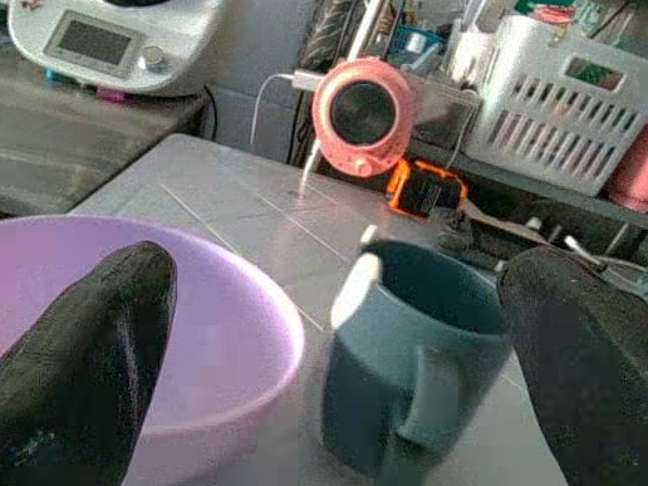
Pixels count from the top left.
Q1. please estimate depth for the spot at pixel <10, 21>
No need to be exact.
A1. The depth is 68cm.

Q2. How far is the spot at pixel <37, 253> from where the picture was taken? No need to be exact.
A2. Roughly 21cm.

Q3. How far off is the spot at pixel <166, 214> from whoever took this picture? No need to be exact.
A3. 42cm, roughly.

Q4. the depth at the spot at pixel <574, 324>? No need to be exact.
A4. The camera is 8cm from the spot at pixel <574, 324>.

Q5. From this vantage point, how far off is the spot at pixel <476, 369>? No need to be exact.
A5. Estimated at 19cm.

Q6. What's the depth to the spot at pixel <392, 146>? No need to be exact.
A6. That's 66cm.

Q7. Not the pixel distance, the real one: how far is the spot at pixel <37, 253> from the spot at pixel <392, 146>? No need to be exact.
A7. Approximately 52cm.

